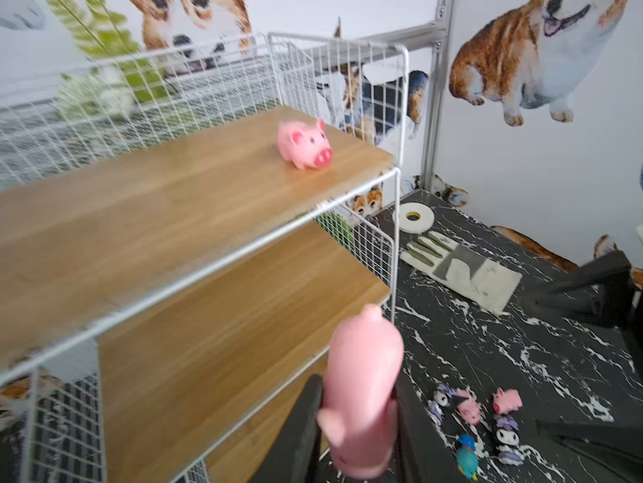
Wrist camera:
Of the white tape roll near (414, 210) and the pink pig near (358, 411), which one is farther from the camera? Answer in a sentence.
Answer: I think the white tape roll.
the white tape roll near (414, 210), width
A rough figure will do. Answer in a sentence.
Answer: I'd estimate 0.10 m.
